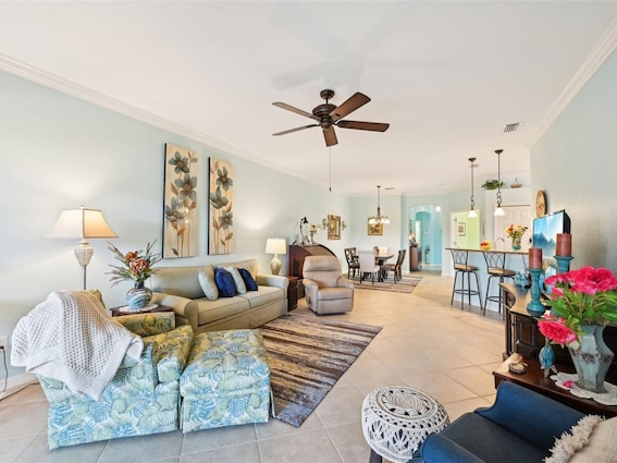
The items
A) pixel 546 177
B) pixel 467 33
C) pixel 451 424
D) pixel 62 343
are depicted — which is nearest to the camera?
pixel 451 424

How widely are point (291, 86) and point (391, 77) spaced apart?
36.7 inches

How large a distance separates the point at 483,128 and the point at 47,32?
15.2 feet

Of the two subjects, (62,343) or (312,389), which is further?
(312,389)

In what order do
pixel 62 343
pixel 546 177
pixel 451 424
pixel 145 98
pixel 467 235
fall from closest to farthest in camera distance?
pixel 451 424
pixel 62 343
pixel 145 98
pixel 546 177
pixel 467 235

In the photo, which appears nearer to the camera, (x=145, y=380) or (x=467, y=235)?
(x=145, y=380)

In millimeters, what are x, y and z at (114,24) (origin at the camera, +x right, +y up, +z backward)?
(-1343, 1429, -1915)

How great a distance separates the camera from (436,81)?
2658 mm

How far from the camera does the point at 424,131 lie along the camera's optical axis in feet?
12.9

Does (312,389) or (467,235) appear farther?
(467,235)

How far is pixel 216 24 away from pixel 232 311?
291 cm

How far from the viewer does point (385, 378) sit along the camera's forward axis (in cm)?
266

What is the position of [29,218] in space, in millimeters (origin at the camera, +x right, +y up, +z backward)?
(-2490, 117, -2453)

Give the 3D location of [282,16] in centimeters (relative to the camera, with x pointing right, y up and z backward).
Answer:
(-18, 141, -185)

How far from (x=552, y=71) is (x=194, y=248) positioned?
4.35 m

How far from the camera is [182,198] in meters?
3.78

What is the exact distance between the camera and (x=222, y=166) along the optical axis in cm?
442

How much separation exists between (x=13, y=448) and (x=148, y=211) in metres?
2.32

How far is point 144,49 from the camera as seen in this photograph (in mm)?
2173

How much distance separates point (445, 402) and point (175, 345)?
2141 mm

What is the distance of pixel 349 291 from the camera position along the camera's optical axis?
187 inches

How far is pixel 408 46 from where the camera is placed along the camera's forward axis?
7.08 ft

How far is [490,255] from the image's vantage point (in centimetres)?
498
